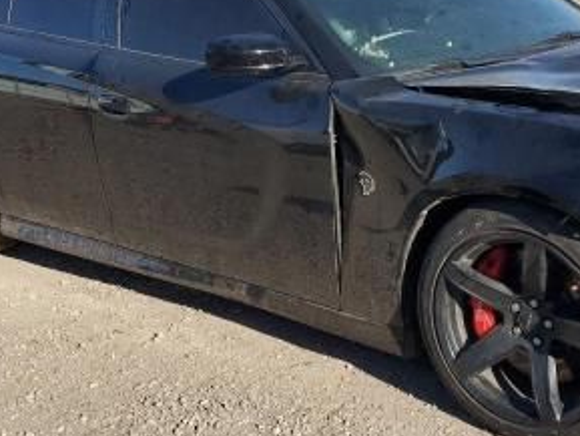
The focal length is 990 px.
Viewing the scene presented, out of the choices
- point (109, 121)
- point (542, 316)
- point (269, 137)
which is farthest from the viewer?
point (109, 121)

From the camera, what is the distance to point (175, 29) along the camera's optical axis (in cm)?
398

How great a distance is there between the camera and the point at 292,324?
13.9ft

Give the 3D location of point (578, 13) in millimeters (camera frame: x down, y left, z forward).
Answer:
(-911, -1281, 4272)

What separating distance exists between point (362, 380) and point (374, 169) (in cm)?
90

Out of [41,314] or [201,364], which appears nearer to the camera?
[201,364]

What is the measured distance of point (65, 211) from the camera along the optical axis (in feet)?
15.1

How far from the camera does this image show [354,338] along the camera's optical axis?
3500 mm

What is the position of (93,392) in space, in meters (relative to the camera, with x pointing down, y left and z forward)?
(0.65, 0.73, 3.85)

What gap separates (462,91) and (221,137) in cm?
98

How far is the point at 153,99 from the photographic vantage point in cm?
390

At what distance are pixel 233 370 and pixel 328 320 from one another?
516mm

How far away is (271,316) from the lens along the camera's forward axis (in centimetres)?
435

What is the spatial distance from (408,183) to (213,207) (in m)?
0.94

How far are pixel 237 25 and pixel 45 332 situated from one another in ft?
5.39

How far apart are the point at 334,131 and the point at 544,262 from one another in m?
0.85

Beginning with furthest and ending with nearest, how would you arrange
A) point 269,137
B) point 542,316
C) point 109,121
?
point 109,121 > point 269,137 > point 542,316

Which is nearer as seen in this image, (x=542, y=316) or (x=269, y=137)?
(x=542, y=316)

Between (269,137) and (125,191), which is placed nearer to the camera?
(269,137)

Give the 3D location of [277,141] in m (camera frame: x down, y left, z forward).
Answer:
(-0.27, 0.04, 3.46)

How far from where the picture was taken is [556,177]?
2708 millimetres

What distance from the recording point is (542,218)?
2.82m

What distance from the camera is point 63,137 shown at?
442 centimetres
